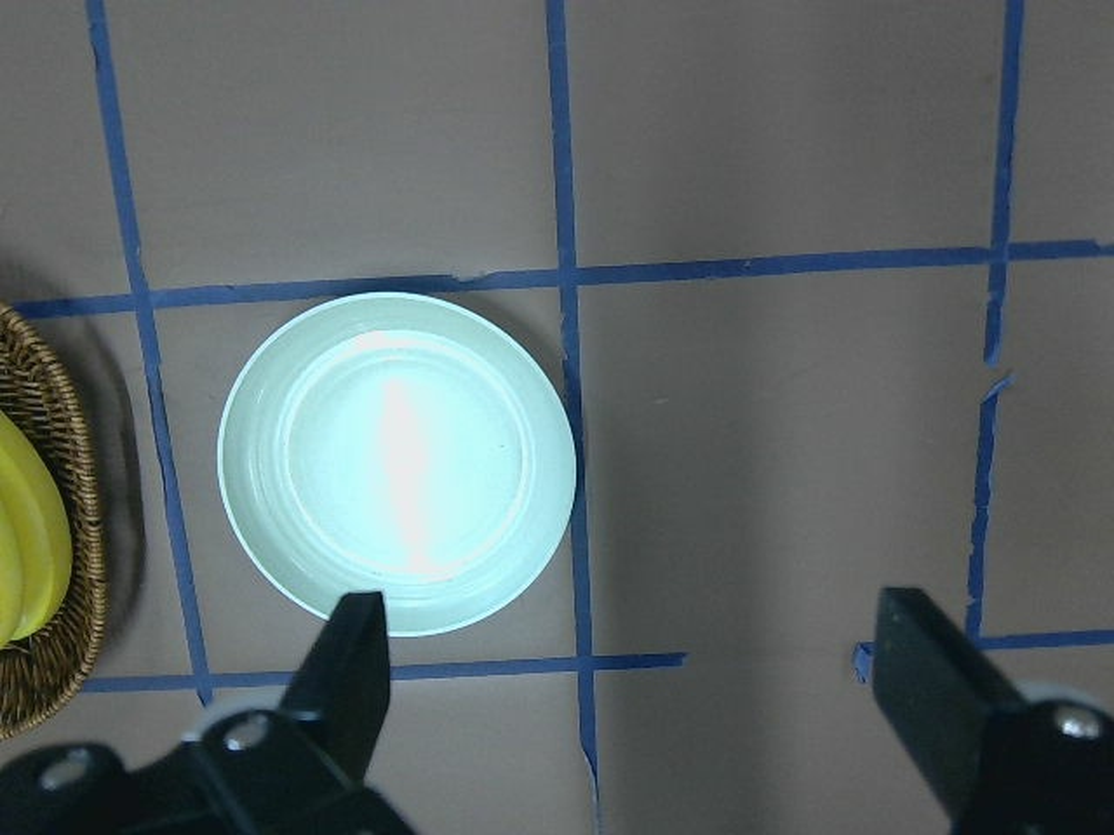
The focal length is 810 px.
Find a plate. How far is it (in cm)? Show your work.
Position in the image: (395, 460)
Endpoints: (221, 419), (572, 505)
Size in pixels = √((572 − 221)² + (505 − 419)²) = 361 px
Actual size ≈ 19.9 cm
Distance from the camera = focal length × actual size ÷ size in pixels = 810 × 19.9 ÷ 361 = 44.7 cm
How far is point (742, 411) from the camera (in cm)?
47.0
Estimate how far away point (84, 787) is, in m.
0.090
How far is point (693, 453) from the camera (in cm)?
47.5
